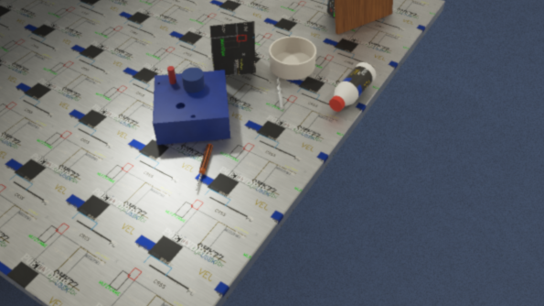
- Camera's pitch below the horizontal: 47°
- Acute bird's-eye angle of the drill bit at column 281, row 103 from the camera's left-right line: 86°
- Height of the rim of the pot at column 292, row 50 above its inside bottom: 1.5 inches
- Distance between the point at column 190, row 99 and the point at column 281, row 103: 7.4 inches
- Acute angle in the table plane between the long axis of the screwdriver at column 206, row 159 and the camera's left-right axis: 82°
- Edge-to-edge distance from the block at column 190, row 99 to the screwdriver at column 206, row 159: 0.7 inches
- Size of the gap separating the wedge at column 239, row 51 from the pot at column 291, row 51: 1.3 inches
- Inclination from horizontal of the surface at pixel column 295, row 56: 2°
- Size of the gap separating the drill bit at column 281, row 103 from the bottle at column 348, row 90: 3.6 inches
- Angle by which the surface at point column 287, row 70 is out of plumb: 1°
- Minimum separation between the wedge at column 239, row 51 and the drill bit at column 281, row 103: 2.0 inches
